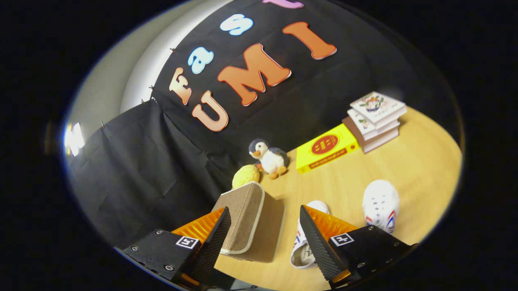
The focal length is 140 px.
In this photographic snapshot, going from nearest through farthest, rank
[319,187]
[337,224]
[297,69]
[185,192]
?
[337,224] < [319,187] < [297,69] < [185,192]

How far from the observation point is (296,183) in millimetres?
504

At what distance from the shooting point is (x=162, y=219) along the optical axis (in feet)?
2.081

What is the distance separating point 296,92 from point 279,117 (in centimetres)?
20.0

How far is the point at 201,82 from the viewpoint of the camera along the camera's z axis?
0.816 meters

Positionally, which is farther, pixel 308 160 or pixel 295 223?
pixel 308 160

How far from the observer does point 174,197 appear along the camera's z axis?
0.825 m

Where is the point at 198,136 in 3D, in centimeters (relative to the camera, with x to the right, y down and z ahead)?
(-54.1, -9.7, 113.2)

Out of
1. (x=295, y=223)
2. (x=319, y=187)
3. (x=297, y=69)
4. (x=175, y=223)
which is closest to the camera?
(x=295, y=223)

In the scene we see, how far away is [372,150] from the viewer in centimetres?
34.8

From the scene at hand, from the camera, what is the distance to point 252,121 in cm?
88.1

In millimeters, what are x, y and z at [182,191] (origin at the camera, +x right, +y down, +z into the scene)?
(-612, 409, 910)

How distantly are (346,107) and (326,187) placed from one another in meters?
0.534

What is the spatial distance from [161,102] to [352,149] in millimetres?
1567

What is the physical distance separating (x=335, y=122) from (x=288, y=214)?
0.617 meters

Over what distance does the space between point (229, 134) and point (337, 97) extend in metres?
0.786

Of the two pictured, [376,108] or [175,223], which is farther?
[175,223]

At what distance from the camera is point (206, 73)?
2.500ft

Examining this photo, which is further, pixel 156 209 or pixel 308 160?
pixel 156 209

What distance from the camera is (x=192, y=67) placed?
756mm

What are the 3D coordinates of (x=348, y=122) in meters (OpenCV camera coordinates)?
(0.415, -0.128, 0.533)

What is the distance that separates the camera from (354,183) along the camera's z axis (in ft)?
1.029

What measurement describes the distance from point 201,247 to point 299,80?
787 mm
